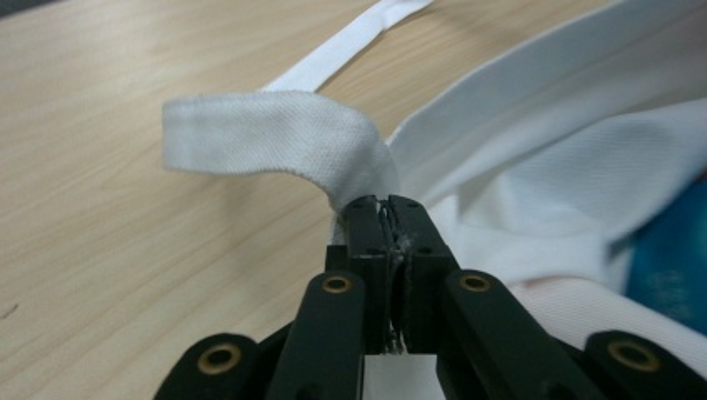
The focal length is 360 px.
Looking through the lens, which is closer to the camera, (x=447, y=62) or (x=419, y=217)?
(x=419, y=217)

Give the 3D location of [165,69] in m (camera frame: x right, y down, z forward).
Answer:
(-0.113, -0.079, 0.217)

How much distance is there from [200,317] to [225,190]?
60 millimetres

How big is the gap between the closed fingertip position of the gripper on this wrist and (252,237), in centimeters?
7.9

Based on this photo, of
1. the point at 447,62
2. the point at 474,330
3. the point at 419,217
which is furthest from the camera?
the point at 447,62

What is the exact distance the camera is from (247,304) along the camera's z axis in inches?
6.04

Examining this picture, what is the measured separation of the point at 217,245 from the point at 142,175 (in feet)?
0.191

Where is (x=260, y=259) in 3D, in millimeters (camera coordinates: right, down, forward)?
(-42, 26, 163)

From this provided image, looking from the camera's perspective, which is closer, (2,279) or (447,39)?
(2,279)

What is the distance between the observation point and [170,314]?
15.2cm

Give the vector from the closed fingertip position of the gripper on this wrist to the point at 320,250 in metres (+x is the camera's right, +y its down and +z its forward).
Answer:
(-0.024, 0.015, 0.051)

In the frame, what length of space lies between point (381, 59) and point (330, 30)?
4.1 centimetres

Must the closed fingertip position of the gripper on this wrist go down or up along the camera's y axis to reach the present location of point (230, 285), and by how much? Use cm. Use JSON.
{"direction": "down", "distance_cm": 3.0}

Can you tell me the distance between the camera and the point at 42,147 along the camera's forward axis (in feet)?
0.628

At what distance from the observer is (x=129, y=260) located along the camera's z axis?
6.39 inches

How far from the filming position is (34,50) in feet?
0.735

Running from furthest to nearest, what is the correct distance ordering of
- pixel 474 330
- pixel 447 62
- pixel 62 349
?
pixel 447 62 > pixel 62 349 > pixel 474 330

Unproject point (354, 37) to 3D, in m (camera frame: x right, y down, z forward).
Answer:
(0.000, -0.103, 0.228)

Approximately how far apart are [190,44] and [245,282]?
16.1cm

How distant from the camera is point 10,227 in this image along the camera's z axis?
170 millimetres

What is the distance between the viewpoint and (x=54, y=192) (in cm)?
17.9

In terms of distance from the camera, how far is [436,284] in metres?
0.078

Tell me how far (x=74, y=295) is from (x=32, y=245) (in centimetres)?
3.6

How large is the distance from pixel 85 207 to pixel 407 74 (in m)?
0.185

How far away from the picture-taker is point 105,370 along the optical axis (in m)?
0.142

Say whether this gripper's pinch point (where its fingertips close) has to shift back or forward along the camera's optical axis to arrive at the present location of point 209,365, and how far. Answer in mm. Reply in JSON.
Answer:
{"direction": "back", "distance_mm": 56}

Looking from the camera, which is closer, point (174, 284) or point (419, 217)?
point (419, 217)
